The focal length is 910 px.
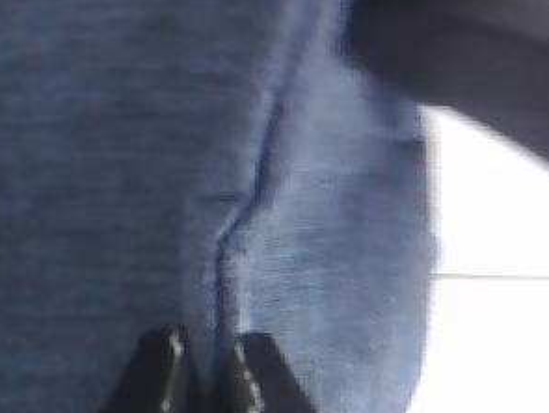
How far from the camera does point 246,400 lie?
0.327 feet

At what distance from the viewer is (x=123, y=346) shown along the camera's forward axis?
0.462ft

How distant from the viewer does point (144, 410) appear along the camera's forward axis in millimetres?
94

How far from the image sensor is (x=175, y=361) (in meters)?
0.107
